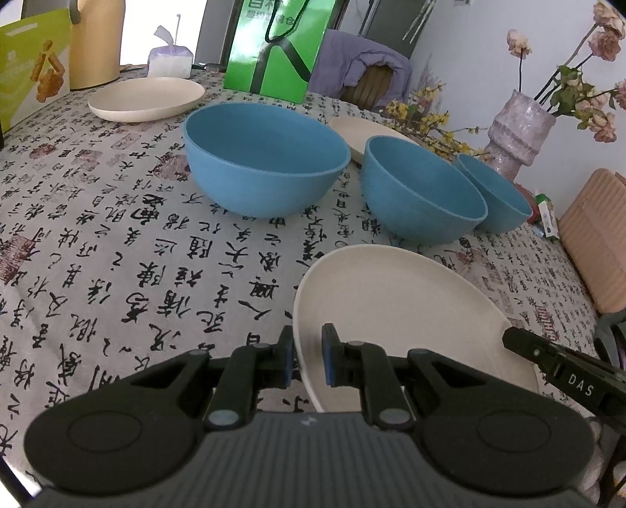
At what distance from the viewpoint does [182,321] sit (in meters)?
0.183

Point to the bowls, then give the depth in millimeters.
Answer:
(417,181), 360 millimeters

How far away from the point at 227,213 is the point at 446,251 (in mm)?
257

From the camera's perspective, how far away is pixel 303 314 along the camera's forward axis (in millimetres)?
163

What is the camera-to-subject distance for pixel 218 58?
2.798 m

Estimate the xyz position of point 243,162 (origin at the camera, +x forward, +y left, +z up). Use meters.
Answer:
(0.303, 0.072, 0.107)

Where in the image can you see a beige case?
(594, 242)

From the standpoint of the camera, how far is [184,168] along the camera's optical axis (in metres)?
0.299

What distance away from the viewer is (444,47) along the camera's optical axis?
67.65 inches

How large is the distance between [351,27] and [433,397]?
5.189 metres

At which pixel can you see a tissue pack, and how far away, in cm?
[169,58], 48.2 cm

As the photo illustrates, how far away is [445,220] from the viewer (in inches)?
9.70

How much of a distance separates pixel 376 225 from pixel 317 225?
0.073 meters

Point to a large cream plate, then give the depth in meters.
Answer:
(398, 312), 0.224 meters

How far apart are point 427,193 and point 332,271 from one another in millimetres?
232

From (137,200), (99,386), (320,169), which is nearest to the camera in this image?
(99,386)

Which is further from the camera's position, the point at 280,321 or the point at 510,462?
the point at 280,321

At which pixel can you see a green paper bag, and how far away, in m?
(273, 47), 0.474 m

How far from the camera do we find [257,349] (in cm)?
9.6

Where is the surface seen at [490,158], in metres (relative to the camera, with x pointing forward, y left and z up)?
(0.594, -0.447, 0.253)

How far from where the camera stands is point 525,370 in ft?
0.587

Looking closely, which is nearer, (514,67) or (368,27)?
(514,67)
